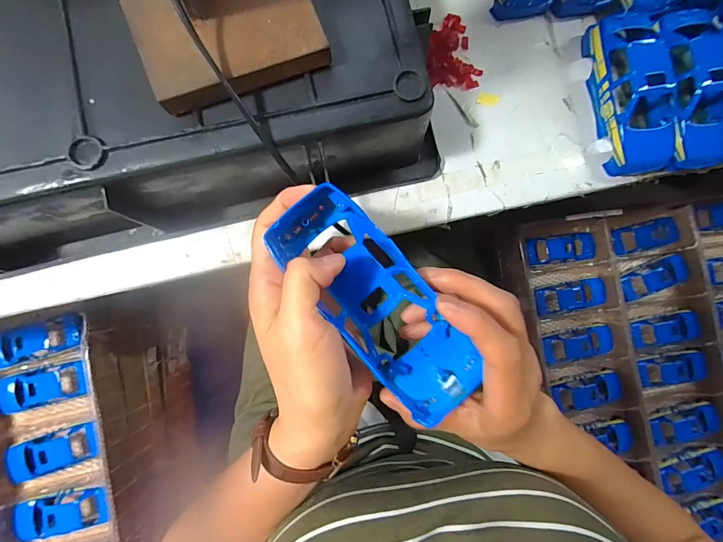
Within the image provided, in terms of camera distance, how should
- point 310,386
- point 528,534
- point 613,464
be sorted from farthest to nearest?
point 613,464
point 528,534
point 310,386

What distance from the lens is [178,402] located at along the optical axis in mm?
641

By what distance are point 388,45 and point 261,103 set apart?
0.086 m

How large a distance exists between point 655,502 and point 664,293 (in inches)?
19.50

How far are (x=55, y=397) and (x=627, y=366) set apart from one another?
0.850 meters

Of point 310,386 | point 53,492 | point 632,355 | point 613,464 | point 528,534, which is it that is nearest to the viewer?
point 310,386

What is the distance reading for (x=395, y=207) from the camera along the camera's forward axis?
31.1cm

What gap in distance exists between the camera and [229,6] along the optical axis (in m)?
0.208

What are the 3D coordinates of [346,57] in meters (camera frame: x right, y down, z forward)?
(-0.009, -0.132, 0.226)

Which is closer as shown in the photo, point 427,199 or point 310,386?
point 310,386

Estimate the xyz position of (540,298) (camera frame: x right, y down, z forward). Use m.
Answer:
(0.307, 0.045, 0.631)

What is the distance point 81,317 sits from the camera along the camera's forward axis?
49.4cm

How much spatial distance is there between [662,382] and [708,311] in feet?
0.462

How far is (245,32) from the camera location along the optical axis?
207 mm

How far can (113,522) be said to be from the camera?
1.554 ft

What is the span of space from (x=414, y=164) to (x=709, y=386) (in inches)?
28.41

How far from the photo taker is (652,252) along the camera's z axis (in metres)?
0.664

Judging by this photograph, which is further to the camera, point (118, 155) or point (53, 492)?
point (53, 492)

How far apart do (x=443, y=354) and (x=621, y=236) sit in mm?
599

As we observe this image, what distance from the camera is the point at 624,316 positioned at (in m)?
0.616

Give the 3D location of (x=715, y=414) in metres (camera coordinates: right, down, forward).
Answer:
(0.588, 0.238, 0.612)

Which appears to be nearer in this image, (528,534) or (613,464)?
(528,534)

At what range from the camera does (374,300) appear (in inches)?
8.86
